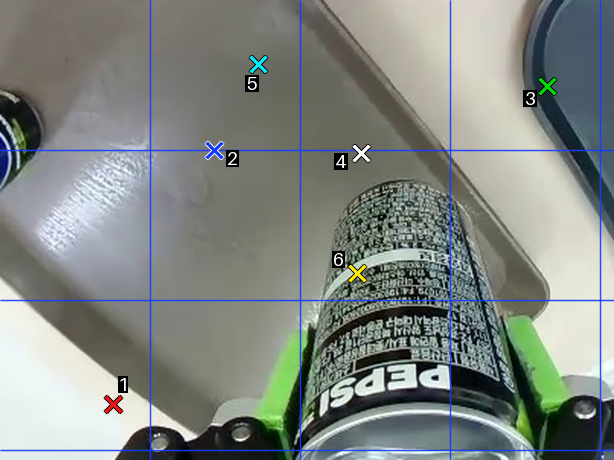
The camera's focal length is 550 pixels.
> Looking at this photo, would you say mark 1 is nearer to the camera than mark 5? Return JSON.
{"value": false}
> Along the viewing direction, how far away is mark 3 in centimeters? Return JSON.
{"value_cm": 26.8}
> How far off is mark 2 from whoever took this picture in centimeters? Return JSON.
{"value_cm": 30.6}
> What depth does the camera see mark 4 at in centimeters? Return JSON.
{"value_cm": 30.0}
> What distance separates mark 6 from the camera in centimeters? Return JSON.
{"value_cm": 13.8}
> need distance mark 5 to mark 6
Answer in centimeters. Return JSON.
{"value_cm": 17.4}
